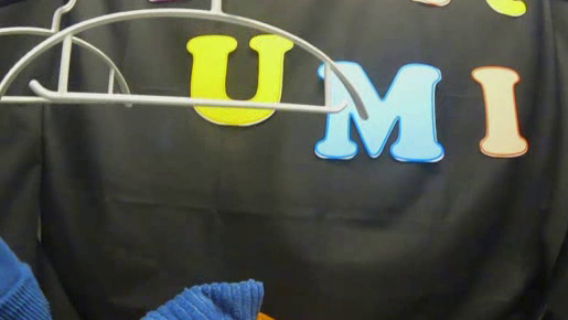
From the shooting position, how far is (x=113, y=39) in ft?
3.284

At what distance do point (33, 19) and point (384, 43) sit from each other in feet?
3.650

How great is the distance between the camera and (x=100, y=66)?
97.2 centimetres

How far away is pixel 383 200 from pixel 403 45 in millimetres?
487

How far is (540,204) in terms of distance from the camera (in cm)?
86.7

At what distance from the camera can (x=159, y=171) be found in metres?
0.922

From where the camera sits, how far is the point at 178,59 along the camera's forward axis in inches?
39.16

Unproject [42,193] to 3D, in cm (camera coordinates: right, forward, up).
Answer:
(-75.2, 92.6, -12.6)

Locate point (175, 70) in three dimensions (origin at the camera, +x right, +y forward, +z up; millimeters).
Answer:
(-318, 994, 306)

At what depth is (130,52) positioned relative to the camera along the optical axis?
3.280 ft

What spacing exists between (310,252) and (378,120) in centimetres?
42.6

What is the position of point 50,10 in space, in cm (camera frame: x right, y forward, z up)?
(-78.7, 92.5, 59.0)

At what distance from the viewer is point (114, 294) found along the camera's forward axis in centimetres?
89.9

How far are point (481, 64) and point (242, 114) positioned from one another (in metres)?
0.724

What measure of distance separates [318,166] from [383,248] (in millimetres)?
303

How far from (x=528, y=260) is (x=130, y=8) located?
156.6 centimetres

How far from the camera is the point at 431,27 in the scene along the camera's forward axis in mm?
918

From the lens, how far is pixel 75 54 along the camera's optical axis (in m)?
0.968
